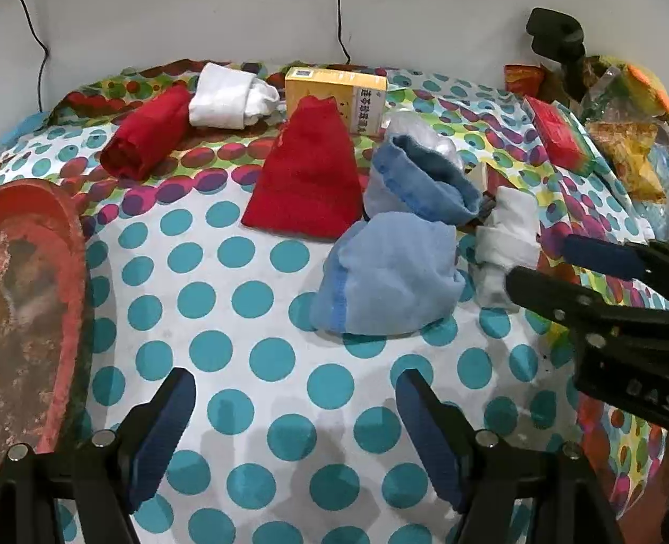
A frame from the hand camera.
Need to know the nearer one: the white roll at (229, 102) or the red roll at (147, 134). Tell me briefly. The red roll sits closer.
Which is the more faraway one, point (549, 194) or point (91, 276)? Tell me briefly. It would be point (549, 194).
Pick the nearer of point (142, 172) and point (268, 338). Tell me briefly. Point (268, 338) is the nearer one.
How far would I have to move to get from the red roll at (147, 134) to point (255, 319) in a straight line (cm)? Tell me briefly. approx 17.0 centimeters
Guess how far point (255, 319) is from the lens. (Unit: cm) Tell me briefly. It's roughly 17.7 centimeters from the lens.
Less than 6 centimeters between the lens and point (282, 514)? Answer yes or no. No
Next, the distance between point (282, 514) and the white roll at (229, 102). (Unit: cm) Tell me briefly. Around 29.5 centimeters, point to point.
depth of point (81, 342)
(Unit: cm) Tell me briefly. 13.6 centimeters or so.
